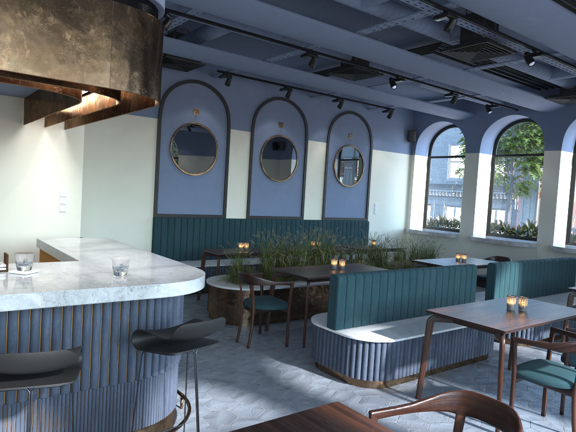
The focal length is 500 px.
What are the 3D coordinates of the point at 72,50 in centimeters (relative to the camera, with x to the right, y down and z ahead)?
(-119, -91, 275)

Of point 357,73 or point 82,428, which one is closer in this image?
point 82,428

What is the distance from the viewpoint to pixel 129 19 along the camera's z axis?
2935 mm

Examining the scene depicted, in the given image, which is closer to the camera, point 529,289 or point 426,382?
point 426,382

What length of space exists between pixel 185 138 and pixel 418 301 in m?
4.67

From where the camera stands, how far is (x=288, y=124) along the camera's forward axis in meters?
9.26

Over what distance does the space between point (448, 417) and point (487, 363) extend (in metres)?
1.61

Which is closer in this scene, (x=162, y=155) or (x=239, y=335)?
(x=239, y=335)

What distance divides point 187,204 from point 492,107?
18.4 feet

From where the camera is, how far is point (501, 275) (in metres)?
6.09

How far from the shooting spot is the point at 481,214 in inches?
404

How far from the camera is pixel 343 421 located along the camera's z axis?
2.01 metres

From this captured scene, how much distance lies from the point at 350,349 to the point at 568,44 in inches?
154

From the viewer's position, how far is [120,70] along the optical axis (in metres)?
2.92

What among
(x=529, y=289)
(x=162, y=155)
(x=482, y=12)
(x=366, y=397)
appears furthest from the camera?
(x=162, y=155)

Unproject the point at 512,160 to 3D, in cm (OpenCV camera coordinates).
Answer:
(451, -113, 1004)

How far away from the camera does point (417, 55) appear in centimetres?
624

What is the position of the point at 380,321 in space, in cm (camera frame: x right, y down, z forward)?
(89, 102, 481)

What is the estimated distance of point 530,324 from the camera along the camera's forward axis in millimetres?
3833

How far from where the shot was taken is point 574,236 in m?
9.08

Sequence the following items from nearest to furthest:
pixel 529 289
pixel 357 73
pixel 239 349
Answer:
1. pixel 239 349
2. pixel 529 289
3. pixel 357 73

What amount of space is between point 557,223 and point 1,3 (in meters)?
9.03

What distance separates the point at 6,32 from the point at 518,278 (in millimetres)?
6061
